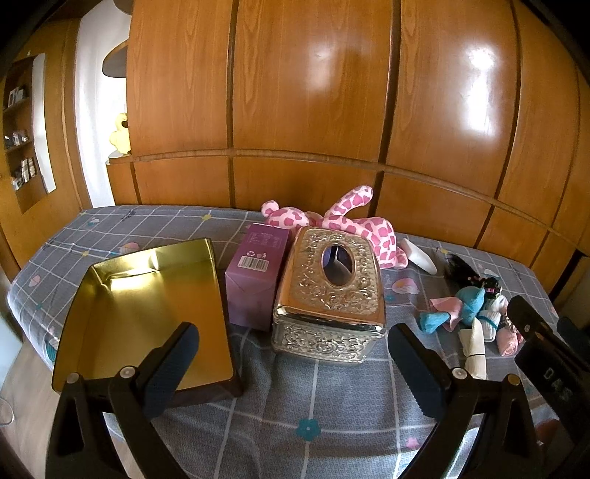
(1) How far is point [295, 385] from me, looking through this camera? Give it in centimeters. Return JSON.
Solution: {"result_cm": 24.5}
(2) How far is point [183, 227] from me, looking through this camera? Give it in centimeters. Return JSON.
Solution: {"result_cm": 52.3}
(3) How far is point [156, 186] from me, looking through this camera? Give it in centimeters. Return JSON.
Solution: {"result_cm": 62.7}
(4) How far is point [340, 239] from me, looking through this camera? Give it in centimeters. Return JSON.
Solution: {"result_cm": 31.3}
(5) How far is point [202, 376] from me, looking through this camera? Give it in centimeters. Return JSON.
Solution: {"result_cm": 24.6}
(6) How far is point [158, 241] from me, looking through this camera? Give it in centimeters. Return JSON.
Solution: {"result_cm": 47.2}
